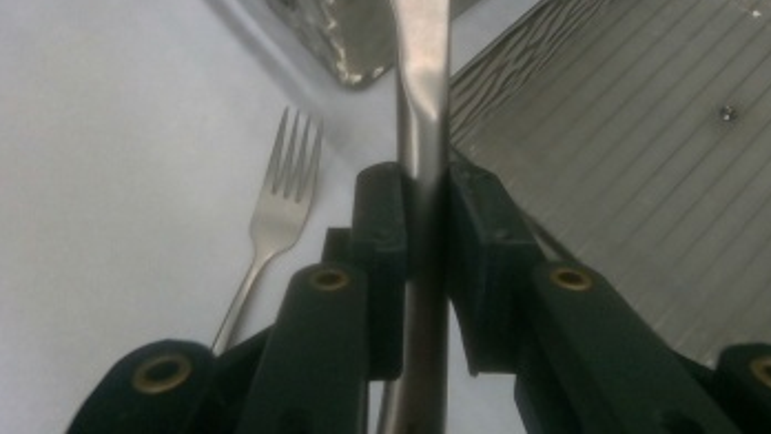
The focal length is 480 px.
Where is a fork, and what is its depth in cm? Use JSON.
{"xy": [284, 200], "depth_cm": 21.7}
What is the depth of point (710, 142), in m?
0.22
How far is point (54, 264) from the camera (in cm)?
21.1
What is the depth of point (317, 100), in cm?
23.1
